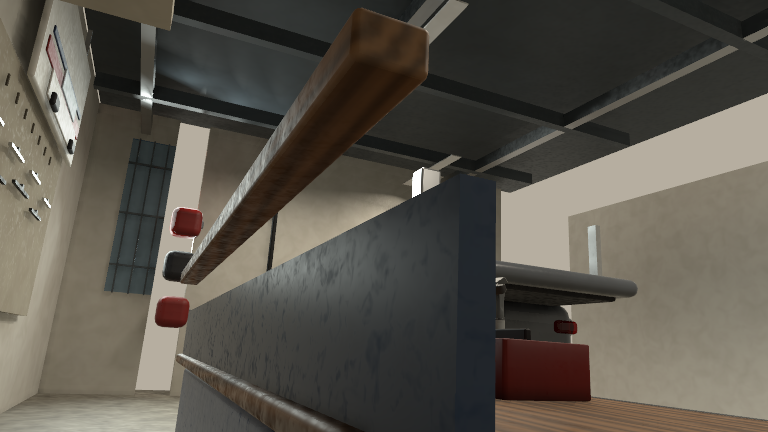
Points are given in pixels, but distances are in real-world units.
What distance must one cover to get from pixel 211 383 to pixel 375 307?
112.9cm

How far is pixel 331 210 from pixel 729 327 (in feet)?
29.630

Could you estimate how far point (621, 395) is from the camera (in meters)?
13.368

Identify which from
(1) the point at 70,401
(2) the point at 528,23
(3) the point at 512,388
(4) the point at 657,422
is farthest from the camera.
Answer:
(1) the point at 70,401

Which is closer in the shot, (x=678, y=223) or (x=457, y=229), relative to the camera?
(x=457, y=229)

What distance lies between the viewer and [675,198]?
505.50 inches

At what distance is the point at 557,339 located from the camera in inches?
203.37

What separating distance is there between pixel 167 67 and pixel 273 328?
8858 mm

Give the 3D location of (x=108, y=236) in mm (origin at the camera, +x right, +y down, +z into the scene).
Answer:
(-5172, 385, 9711)

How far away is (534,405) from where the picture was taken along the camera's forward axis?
1029mm

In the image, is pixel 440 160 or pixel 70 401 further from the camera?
pixel 440 160

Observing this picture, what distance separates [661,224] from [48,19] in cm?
1324.9

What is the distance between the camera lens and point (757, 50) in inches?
255.95

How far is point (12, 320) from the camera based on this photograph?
6.260 m

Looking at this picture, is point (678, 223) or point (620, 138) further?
point (678, 223)

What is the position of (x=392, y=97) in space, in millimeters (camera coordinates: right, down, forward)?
(11, -151, 658)

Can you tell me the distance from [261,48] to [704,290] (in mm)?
10849

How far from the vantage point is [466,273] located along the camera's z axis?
17.95 inches

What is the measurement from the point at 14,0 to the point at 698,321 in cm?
1341.5

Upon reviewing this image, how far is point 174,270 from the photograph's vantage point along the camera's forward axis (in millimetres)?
9512

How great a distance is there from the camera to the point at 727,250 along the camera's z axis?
1147.4 cm

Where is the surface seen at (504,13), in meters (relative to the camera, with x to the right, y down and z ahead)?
(1.599, -2.687, 6.864)

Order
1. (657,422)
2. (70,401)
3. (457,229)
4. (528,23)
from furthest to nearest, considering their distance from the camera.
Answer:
(70,401) → (528,23) → (657,422) → (457,229)
